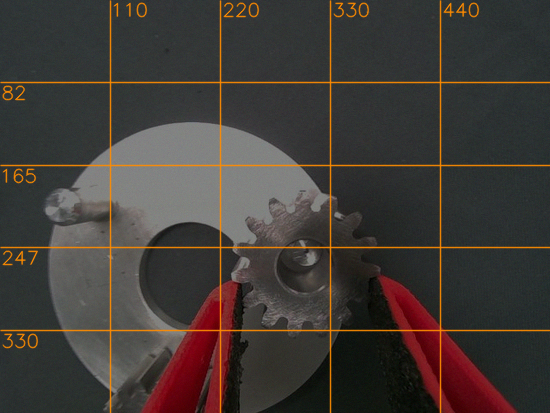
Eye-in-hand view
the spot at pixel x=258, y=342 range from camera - 14.8 cm
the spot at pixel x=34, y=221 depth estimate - 15.5 cm
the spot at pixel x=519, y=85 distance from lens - 13.9 cm
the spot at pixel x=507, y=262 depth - 14.5 cm
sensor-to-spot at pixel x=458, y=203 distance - 14.4 cm
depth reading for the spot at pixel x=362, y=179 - 14.6 cm
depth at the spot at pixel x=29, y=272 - 15.7 cm
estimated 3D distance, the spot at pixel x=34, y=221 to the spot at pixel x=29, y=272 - 2.5 cm
